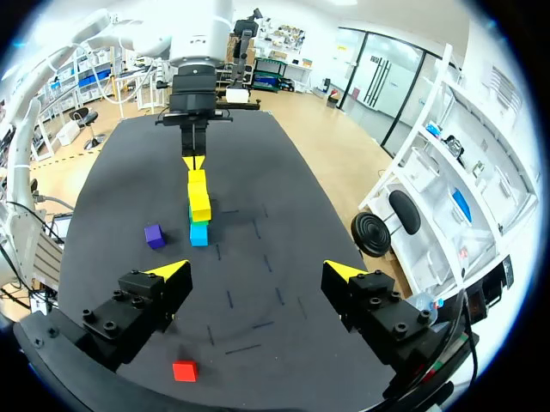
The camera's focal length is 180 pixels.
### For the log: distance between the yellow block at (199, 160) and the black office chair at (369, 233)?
Somewhere around 1030 millimeters.

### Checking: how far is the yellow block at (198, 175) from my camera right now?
Around 306 millimeters.

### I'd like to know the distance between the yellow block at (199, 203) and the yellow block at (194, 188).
They're about 35 millimeters apart.

